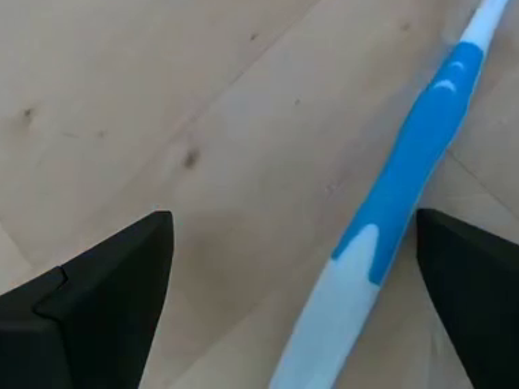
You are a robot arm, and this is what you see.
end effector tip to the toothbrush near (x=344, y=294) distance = 0.021 m
